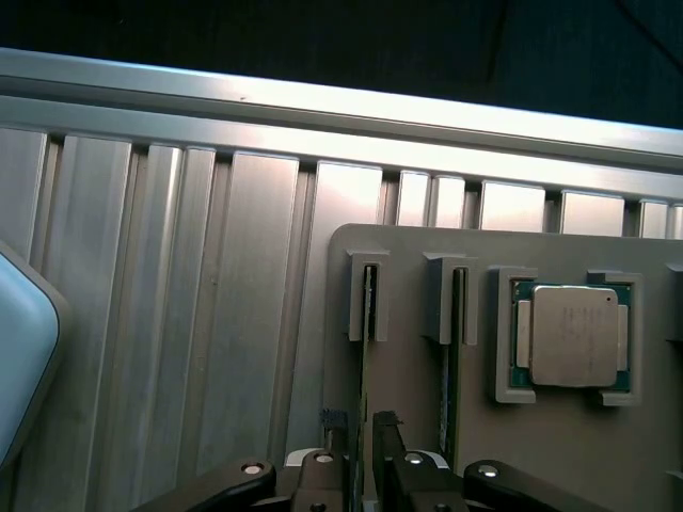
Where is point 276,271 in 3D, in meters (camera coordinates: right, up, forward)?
(-0.030, -0.005, 0.198)

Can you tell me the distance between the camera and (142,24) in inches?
40.55

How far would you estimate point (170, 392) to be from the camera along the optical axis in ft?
0.639

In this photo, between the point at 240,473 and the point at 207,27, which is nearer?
the point at 240,473

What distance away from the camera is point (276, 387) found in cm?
19.6

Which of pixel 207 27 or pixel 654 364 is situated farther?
pixel 207 27

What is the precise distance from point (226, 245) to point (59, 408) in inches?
4.24

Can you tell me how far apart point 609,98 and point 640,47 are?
173 mm

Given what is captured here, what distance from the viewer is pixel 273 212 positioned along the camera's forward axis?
20.0 centimetres

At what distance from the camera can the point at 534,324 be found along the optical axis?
0.178 meters

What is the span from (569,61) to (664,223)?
1108mm

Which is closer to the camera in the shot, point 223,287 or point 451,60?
point 223,287

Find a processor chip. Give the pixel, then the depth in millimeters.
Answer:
[572,335], 178 millimeters

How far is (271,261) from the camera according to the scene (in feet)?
0.652

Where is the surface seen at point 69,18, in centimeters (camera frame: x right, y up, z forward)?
(-66.9, 59.9, 102.6)

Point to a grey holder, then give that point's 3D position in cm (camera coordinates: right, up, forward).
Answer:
(416, 268), at (3.5, -0.3, 19.3)

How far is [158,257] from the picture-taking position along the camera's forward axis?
7.80 inches

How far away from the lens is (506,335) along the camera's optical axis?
0.594ft

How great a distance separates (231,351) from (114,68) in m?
0.146
